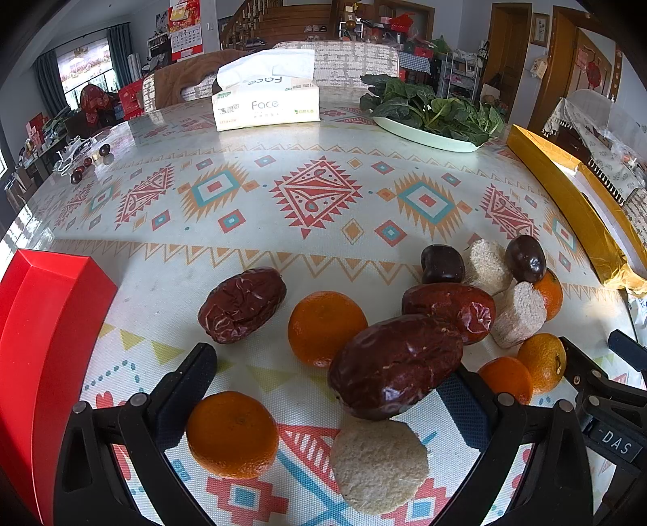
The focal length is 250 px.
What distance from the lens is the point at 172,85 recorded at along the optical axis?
0.55 m

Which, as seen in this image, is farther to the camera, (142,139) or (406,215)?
(142,139)

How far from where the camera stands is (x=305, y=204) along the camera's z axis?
7.05 inches

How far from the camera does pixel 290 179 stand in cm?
20.0

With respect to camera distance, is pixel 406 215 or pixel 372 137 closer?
pixel 406 215

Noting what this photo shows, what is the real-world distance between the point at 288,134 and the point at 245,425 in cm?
28.7

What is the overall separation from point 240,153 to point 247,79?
0.418 feet

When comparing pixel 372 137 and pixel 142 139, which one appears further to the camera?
pixel 142 139

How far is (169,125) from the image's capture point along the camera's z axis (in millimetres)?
342

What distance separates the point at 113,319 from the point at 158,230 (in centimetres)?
8.1

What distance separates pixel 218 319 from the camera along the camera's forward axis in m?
0.10

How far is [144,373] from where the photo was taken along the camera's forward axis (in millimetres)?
103

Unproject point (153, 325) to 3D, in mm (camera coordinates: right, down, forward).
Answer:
(-100, 31, 120)

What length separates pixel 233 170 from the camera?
0.703 feet

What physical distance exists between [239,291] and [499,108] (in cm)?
360.9

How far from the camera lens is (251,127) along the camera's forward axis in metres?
0.28

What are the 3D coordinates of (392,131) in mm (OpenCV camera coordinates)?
(86, -175, 263)

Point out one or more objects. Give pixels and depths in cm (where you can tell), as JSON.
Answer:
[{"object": "big wrinkled red date", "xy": [394, 364], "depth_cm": 6.7}, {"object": "pale rice cake", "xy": [378, 465], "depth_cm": 5.9}, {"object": "small orange", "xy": [232, 434], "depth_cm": 6.9}, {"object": "red box", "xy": [44, 331]}, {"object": "patterned tabletop", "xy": [316, 134], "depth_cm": 26.0}]
